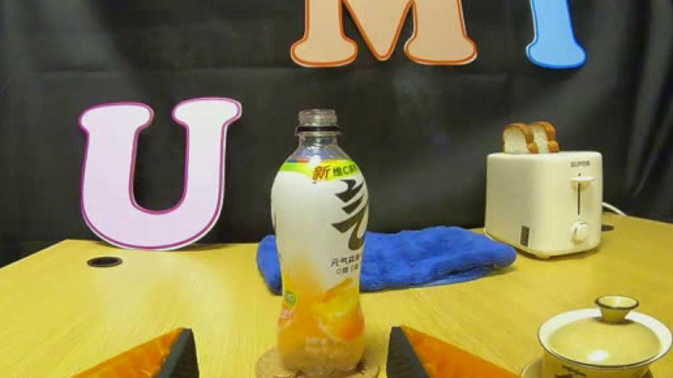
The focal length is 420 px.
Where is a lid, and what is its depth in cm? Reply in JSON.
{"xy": [604, 339], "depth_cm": 16.3}
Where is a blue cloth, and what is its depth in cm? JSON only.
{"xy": [436, 254], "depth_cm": 48.0}
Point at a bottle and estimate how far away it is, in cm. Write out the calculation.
Location: (321, 196)
Opposite edges: (277, 244), (363, 244)
Size in pixels = 363 - 277 = 86 px
Real size ~ 5.1 cm
Depth = focal length * real size / size in pixels = 420 * 5.1 / 86 = 24.9 cm
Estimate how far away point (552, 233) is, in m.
0.468
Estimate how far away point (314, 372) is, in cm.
24.4
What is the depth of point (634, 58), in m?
0.675
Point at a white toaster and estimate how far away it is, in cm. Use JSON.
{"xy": [540, 183], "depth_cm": 48.4}
